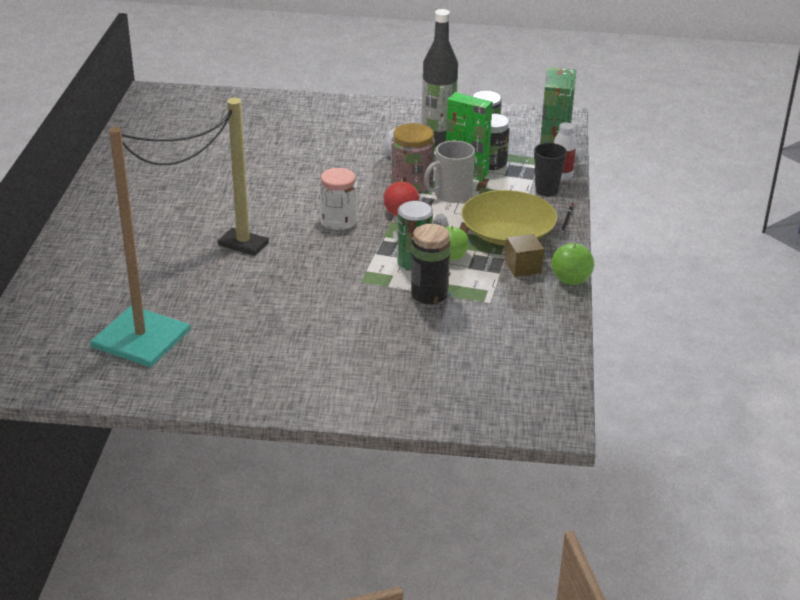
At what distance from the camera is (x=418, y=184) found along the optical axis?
2722 mm

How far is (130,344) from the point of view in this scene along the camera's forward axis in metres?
2.28

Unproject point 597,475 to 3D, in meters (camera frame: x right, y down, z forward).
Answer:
(0.462, 0.410, 3.072)

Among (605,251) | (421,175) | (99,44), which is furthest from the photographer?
(605,251)

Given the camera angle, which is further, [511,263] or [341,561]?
[341,561]

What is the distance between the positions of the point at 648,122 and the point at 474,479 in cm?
190.9

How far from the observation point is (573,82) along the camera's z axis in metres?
2.77

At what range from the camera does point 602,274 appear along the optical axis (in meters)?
3.75

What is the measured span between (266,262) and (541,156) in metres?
0.61

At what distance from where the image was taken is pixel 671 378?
3.37 meters

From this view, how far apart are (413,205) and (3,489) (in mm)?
948

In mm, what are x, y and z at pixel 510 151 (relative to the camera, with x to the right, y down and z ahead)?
(243, -327, 2891)

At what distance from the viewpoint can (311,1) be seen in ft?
17.07

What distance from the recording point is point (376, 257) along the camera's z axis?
2.54 meters

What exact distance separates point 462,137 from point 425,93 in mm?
163

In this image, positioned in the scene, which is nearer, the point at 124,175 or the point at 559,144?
the point at 124,175

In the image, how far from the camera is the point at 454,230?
8.226 feet
